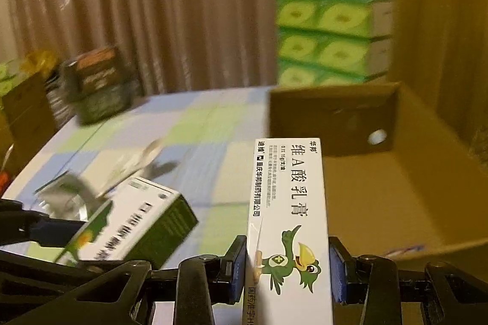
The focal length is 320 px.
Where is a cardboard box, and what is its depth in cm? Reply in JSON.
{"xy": [288, 296], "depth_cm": 11.6}
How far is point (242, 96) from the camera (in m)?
0.779
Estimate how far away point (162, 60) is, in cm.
153.2
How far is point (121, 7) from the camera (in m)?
1.310
